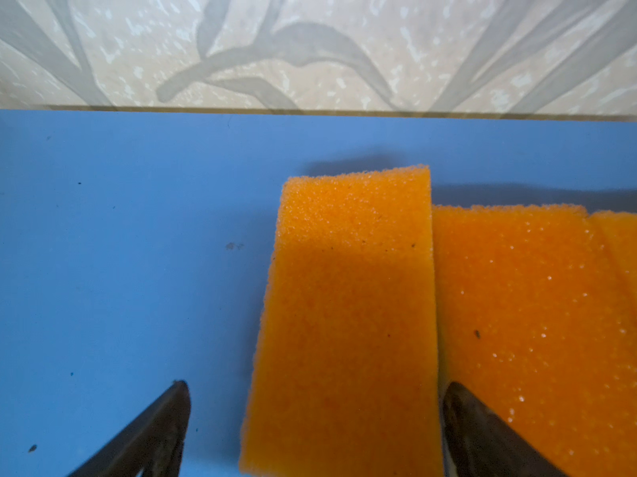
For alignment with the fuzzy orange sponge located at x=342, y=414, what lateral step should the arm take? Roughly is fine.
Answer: 9mm right.
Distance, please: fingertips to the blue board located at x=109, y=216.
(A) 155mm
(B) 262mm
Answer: (A) 155mm
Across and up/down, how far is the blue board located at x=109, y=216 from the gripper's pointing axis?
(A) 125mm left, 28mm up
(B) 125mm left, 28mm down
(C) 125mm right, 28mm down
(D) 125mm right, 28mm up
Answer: (A) 125mm left, 28mm up
